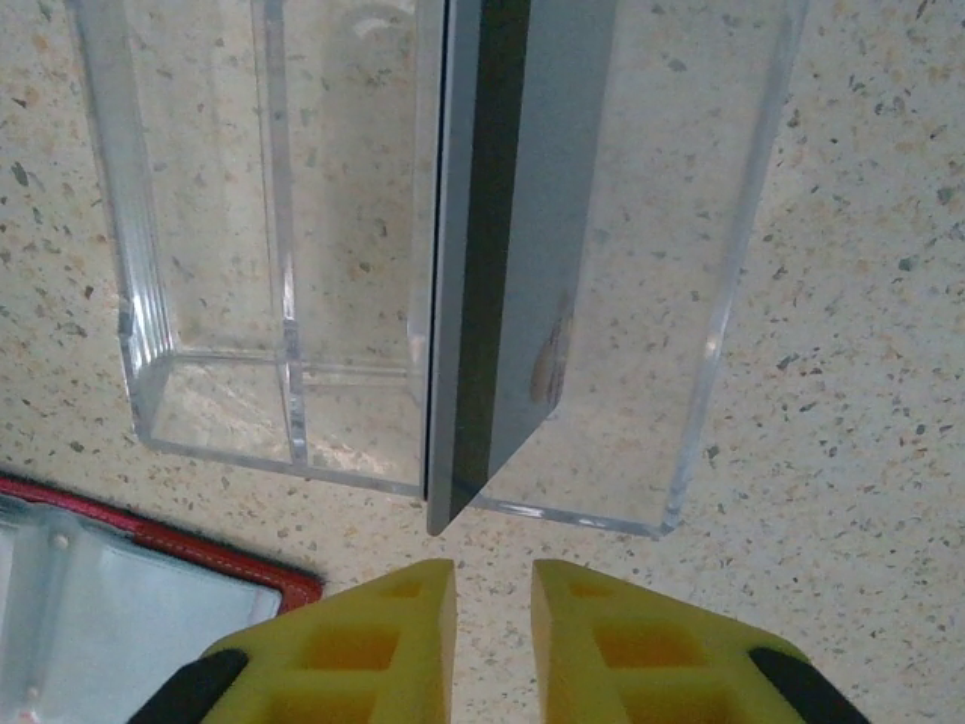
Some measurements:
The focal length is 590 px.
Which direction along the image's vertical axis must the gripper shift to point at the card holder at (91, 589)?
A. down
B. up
A
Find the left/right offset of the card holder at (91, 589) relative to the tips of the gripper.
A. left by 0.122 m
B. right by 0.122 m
A
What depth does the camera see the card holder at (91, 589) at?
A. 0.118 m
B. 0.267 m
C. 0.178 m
C
